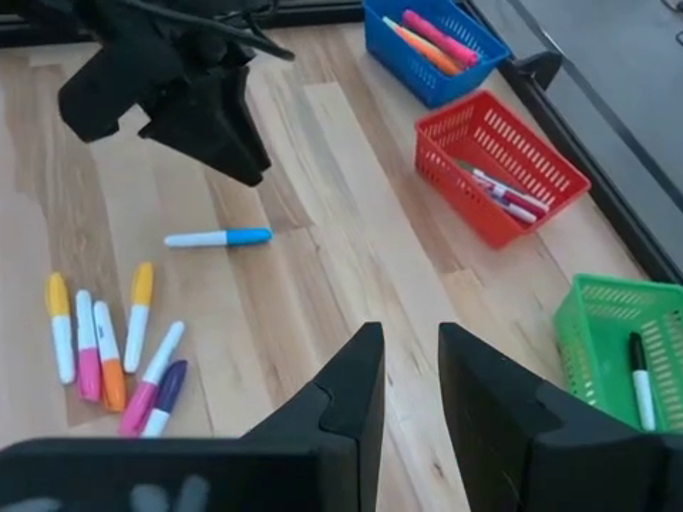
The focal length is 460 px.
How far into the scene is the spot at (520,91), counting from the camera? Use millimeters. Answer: Its depth is about 576 millimeters.
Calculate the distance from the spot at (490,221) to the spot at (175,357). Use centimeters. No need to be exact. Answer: Around 30 centimeters.
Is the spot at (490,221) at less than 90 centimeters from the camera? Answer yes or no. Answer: yes
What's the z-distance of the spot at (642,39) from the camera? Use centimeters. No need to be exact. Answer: The camera is 240 centimeters from the spot at (642,39).
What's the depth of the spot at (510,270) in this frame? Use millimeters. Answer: That's 442 millimeters.
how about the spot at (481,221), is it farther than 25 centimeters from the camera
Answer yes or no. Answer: yes
